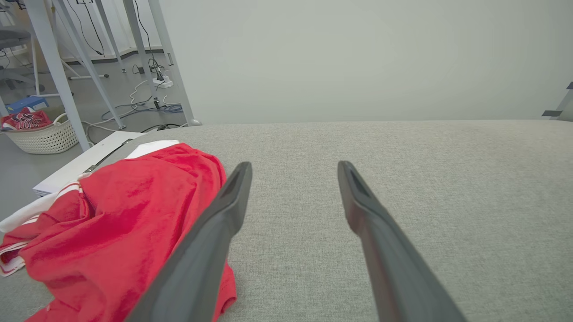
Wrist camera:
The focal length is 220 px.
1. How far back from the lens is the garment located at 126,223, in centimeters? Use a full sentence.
Along the camera's viewing axis, the garment located at 126,223 is 22 cm out.
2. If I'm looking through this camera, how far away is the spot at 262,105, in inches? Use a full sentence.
The spot at 262,105 has a depth from the camera of 27 in.
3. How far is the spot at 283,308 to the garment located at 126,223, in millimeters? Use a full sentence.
The garment located at 126,223 lies at a distance from the spot at 283,308 of about 177 mm.
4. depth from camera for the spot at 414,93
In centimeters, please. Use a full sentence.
The z-distance from the camera to the spot at 414,93 is 63 cm.
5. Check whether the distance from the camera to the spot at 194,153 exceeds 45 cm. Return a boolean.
false
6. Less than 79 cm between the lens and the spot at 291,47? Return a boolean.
true
